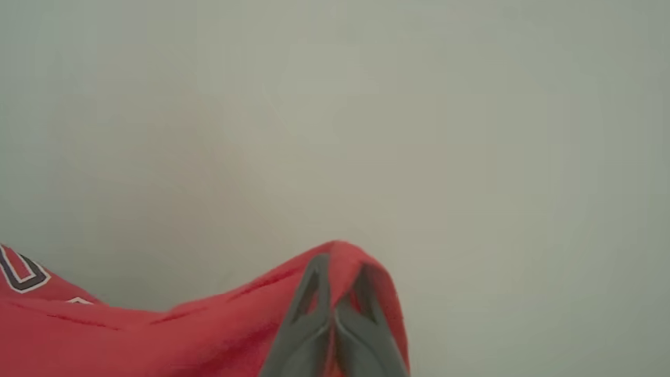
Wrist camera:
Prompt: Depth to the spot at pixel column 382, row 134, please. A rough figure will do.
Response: Around 0.31 meters.

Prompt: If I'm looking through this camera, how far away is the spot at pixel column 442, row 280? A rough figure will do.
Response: Around 0.32 meters.

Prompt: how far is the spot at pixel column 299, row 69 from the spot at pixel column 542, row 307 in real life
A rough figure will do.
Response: Around 0.28 meters.

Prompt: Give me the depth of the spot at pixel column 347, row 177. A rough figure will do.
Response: Around 0.33 meters.

